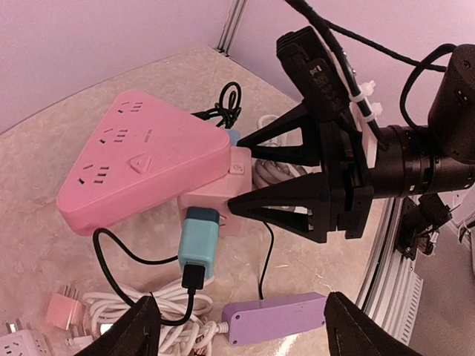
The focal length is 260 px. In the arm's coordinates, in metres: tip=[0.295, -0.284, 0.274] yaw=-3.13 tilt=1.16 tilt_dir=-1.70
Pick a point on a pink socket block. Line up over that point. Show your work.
Pink socket block: pixel (151, 152)
Where the gripper would land: (181, 340)
Gap right in the image: about -0.053 m
Gap up in the image: about 0.109 m
Image right, in the arm's axes = (cos(yaw), sin(yaw)) = (cos(-3.13), sin(-3.13)) = (-1.000, -0.012)
Image up, in the arm's axes = (-sin(yaw), cos(yaw)) = (0.012, -1.000)
Move = gap right * image right + gap up * image up = -0.053 * (-1.000, -0.012) + 0.109 * (0.012, -1.000) = (0.054, -0.108) m
Target = tip + move = (0.295, -0.284) + (0.054, -0.108) = (0.349, -0.392) m
Distance to move = sqrt(0.054^2 + (-0.108)^2) = 0.121 m
Lined up before the move (within 0.02 m)? 0.121 >= 0.02, so no
